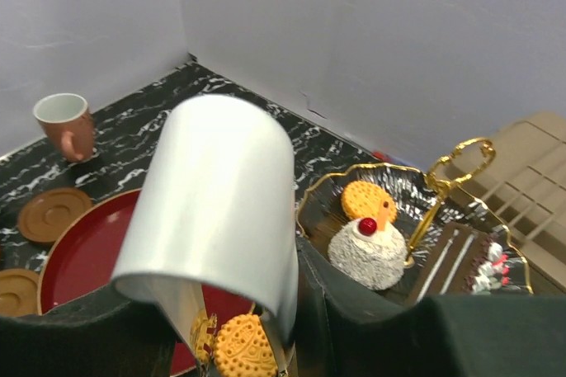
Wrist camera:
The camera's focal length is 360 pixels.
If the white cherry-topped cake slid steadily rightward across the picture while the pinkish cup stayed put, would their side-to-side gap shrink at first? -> no
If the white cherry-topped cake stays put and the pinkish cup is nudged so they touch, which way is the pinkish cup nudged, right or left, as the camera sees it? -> right
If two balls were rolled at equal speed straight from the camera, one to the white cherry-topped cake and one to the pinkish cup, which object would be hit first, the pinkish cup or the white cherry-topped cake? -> the white cherry-topped cake
